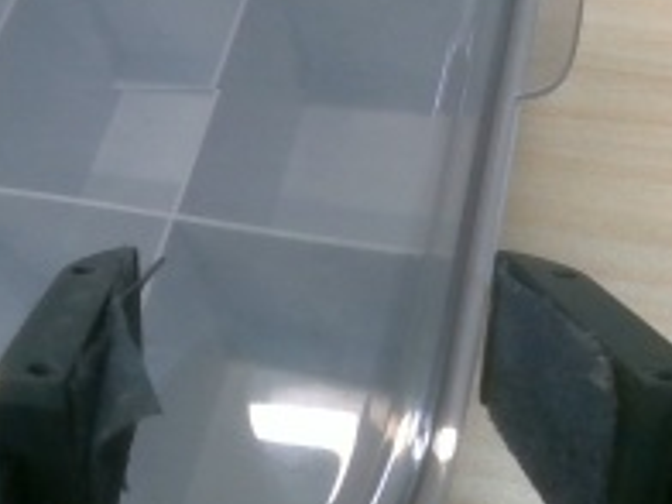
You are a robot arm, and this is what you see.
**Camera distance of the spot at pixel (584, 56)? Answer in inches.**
9.0 inches

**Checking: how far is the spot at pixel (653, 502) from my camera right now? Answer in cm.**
7.8 centimetres

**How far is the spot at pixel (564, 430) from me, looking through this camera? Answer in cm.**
8.7 centimetres

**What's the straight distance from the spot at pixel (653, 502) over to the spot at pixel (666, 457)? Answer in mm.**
5 millimetres

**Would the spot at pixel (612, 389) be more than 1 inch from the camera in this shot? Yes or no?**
yes

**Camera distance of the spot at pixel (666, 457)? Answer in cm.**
7.6 centimetres

